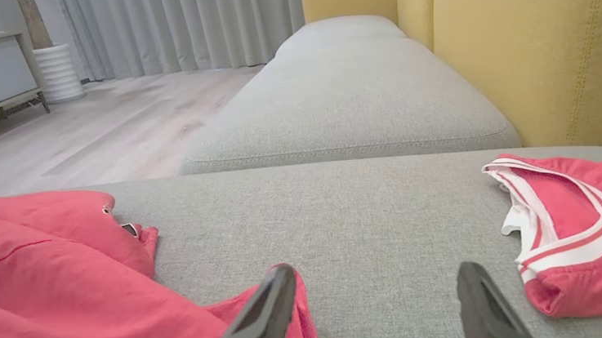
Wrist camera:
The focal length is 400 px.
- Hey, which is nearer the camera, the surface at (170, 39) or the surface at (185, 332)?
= surface at (185, 332)
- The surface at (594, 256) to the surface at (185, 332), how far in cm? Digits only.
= 22
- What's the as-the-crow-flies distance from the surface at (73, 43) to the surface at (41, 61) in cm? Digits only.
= 84
